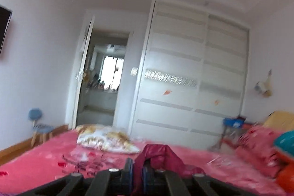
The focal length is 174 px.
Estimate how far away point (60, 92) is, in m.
2.26
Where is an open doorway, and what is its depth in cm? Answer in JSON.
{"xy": [105, 82], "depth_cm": 278.3}
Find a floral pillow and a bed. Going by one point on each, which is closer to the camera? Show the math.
Floral pillow: at (105, 139), depth ≈ 93.7 cm
Bed: at (30, 168), depth ≈ 57.2 cm
Compare the depths: 57.2 < 93.7
Closer to the camera: bed
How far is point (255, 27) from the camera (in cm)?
180.4
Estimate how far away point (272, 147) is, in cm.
91.2
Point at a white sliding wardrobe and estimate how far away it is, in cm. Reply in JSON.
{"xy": [193, 84], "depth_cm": 212.1}
